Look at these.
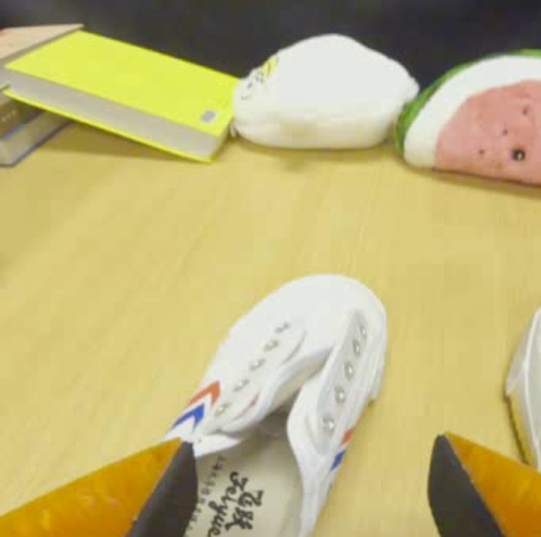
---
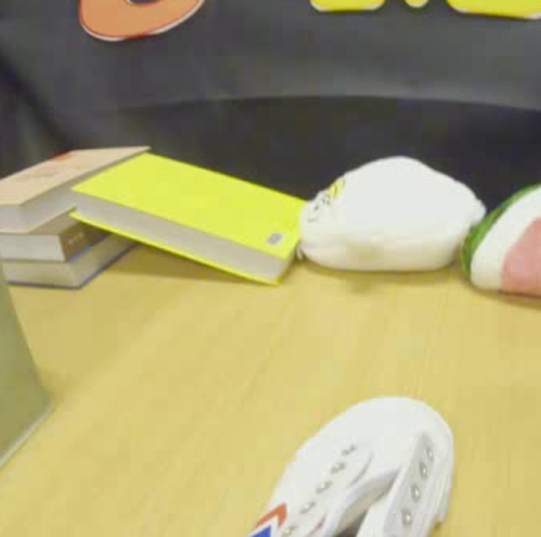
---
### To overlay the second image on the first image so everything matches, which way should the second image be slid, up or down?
up

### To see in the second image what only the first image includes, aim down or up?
down

